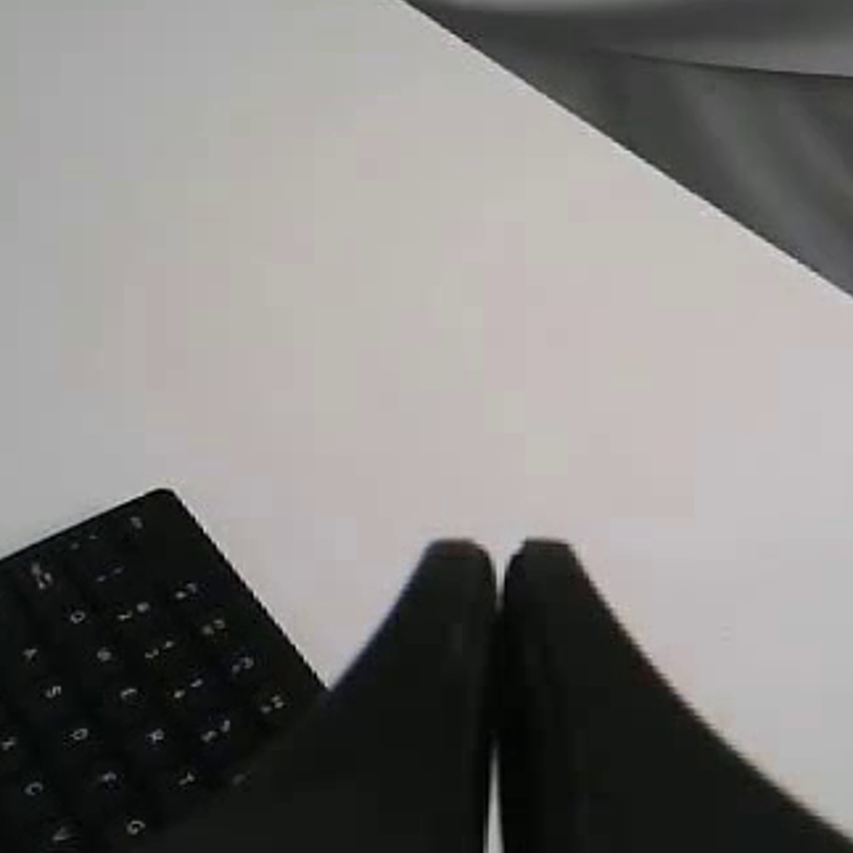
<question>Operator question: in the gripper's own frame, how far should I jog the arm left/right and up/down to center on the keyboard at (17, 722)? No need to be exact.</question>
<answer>left: 6 inches, then down: 7 inches</answer>
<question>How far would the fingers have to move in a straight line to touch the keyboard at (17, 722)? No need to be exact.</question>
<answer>approximately 14 inches</answer>
